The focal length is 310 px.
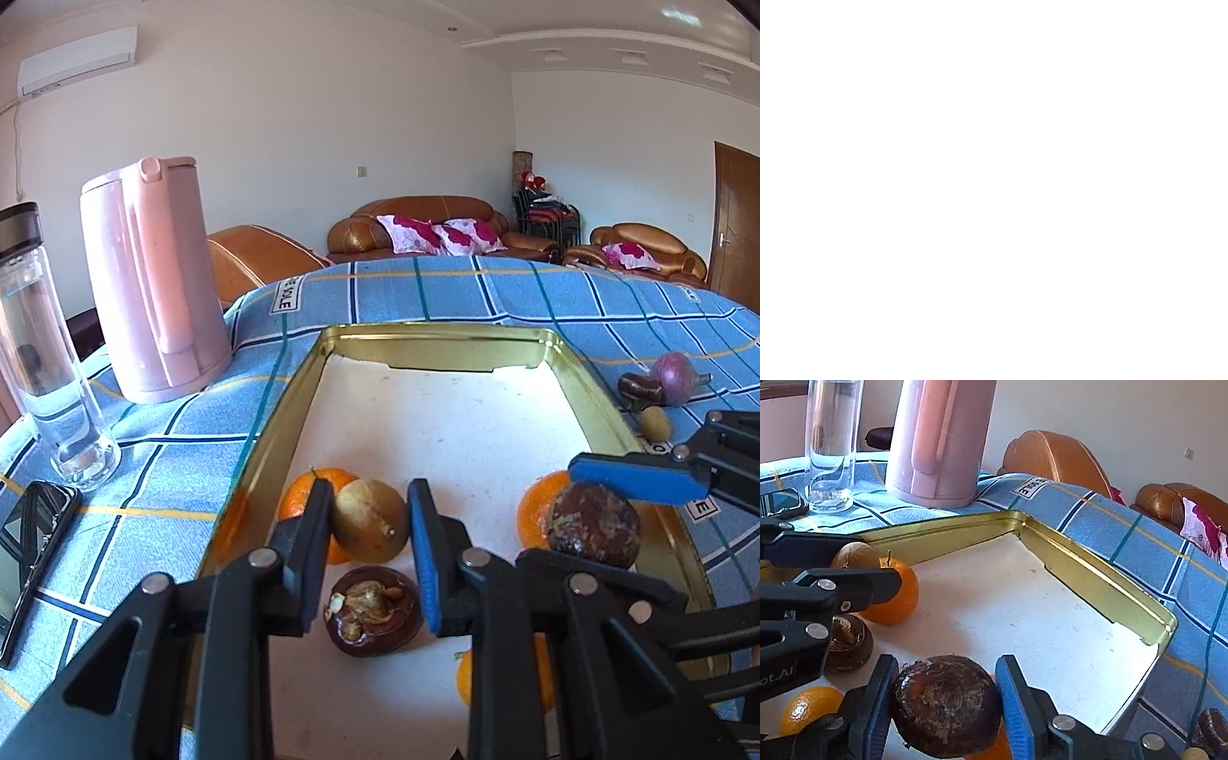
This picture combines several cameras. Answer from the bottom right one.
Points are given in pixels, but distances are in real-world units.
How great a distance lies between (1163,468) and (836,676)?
9.480 feet

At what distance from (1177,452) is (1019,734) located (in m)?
2.948

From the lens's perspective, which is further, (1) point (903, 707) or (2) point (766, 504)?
(2) point (766, 504)

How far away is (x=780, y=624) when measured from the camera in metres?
0.071

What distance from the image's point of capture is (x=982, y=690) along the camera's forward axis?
10.1 centimetres

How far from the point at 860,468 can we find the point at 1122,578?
40.0 centimetres

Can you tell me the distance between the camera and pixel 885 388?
2027 mm

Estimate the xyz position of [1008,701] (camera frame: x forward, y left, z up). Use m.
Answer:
(0.097, -0.006, -0.043)

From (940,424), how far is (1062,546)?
7.07 inches

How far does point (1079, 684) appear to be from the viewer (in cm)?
19.7

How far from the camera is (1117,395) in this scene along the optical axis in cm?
206.4

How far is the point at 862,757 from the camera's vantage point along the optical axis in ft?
0.197

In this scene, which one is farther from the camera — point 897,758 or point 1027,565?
point 1027,565

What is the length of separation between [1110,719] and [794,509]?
1.205 ft

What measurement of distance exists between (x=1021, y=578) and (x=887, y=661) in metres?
0.193

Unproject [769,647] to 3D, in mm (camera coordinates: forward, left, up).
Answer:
(62, 57, -20)

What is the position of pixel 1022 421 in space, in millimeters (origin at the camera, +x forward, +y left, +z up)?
(2208, -252, 1152)

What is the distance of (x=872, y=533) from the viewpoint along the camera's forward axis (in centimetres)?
20.8

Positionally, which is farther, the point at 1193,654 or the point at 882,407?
the point at 882,407

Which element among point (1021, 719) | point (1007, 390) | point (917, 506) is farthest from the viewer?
point (1007, 390)

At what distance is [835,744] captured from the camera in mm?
61

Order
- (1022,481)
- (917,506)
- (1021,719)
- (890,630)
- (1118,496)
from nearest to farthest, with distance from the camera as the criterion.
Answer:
(1021,719) < (890,630) < (917,506) < (1022,481) < (1118,496)

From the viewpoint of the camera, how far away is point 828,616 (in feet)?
0.308
